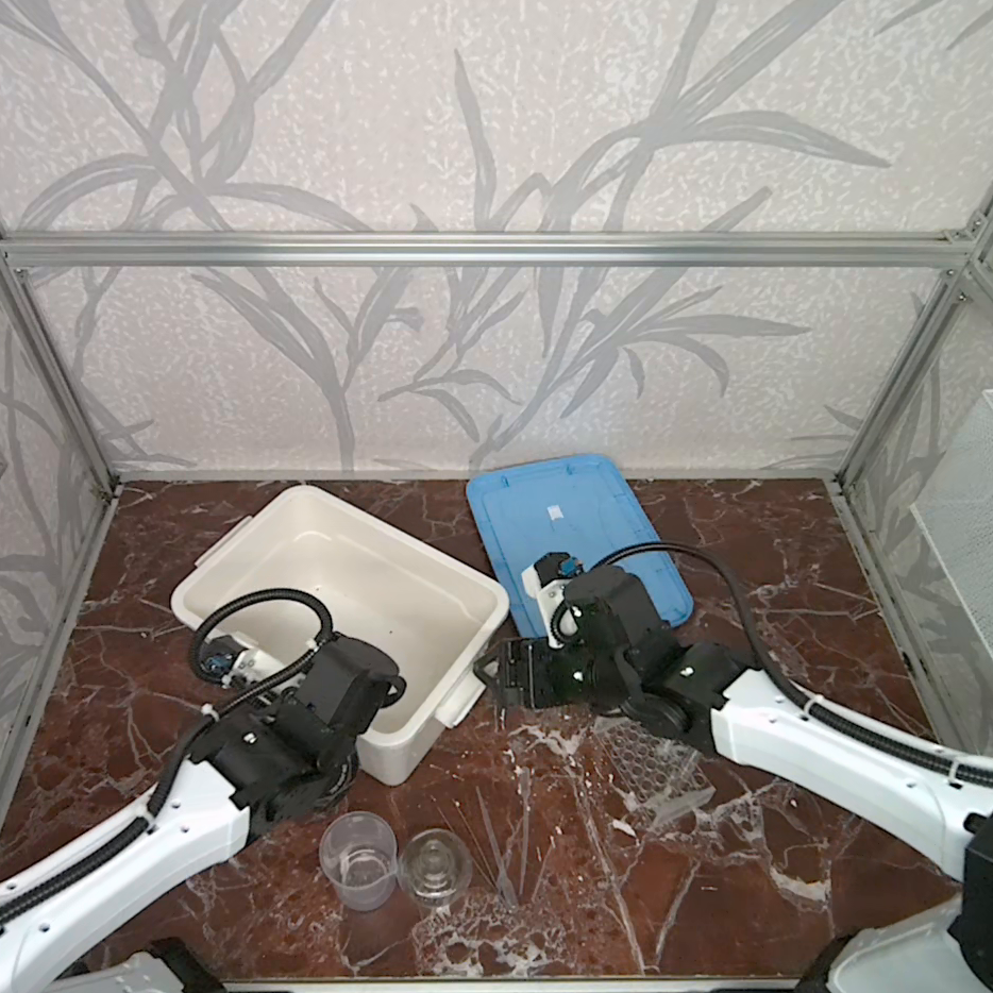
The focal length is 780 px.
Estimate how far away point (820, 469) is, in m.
1.277
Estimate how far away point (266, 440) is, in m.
1.229
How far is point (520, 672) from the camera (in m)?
0.744
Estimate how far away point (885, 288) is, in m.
1.034
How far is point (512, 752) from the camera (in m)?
0.946
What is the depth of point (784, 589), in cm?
110.7
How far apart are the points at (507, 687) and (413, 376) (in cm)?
56.4
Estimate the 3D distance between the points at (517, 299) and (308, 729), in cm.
68.0
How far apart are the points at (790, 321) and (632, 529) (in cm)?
35.8
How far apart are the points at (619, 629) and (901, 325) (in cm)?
75.6
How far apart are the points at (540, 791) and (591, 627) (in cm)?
33.2
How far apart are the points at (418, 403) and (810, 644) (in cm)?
64.7
